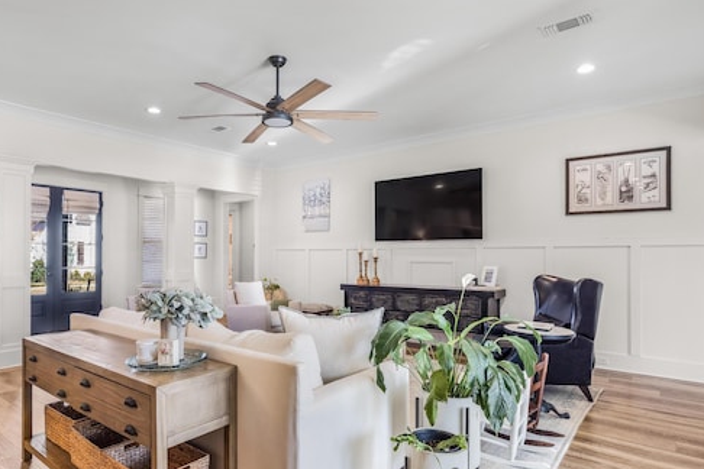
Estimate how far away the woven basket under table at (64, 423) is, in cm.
239.3
